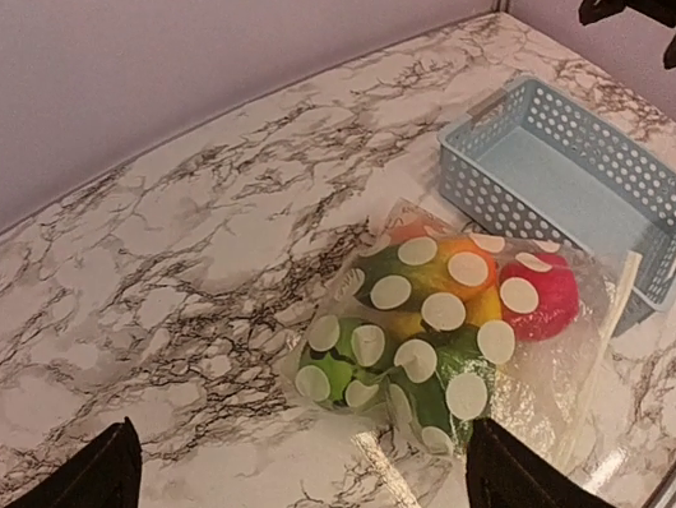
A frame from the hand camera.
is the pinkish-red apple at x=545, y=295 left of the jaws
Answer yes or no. No.
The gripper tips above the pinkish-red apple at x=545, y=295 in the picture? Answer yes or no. No.
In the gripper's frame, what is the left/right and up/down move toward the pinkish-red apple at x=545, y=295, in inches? Right by 6.9 inches; down by 2.8 inches.
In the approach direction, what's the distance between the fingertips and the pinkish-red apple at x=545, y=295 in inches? 6.4 inches.
